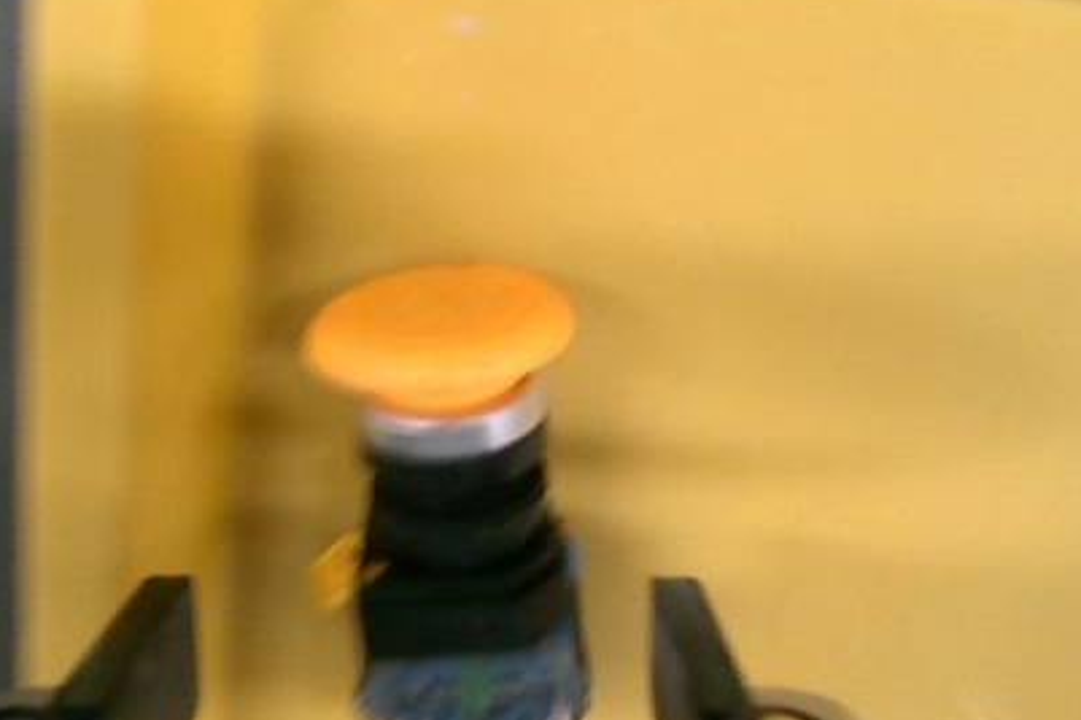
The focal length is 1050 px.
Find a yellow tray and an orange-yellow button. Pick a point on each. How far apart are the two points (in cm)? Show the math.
Yellow tray: at (888, 87), depth ≈ 16.3 cm
Orange-yellow button: at (435, 343), depth ≈ 14.4 cm
Offset across the image ≈ 8.1 cm
Depth offset = 16.3 - 14.4 = 1.9 cm
Distance = sqrt(offset across the image^2 + depth offset^2) = sqrt(8.1^2 + 1.9^2) = 8.3 cm
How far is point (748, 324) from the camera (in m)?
0.174
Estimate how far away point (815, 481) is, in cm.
18.1
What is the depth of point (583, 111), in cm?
16.5
